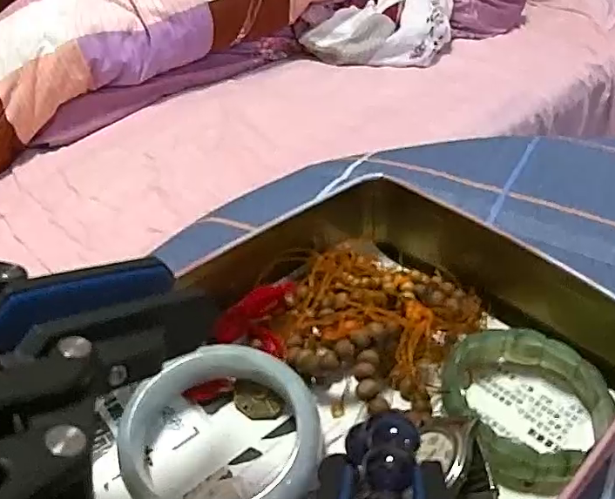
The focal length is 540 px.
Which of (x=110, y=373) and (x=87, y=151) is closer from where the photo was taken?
(x=110, y=373)

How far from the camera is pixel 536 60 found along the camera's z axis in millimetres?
960

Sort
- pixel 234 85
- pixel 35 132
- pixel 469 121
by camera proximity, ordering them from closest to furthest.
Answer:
pixel 469 121
pixel 35 132
pixel 234 85

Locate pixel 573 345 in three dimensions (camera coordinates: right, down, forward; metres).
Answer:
(0.103, 0.035, 0.187)

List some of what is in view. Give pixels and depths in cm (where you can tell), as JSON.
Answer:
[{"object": "rolled patchwork quilt", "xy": [148, 36], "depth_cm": 83.2}, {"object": "pale bangle", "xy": [218, 436]}, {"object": "red cord", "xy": [261, 306]}]

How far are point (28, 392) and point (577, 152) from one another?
33.6cm

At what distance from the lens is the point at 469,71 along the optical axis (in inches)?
35.27

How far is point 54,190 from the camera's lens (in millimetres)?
702

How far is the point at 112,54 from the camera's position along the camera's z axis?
2.670 feet

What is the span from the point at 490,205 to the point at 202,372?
0.18 m

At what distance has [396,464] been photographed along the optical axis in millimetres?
113

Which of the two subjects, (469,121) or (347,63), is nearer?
(469,121)

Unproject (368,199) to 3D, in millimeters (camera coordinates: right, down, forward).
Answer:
(27, -23, 243)

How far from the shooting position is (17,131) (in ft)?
2.57

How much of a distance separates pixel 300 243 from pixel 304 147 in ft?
1.57

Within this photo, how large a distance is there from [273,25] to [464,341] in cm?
88.9

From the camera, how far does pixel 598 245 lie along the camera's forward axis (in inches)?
9.87

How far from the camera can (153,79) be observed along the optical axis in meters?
0.89
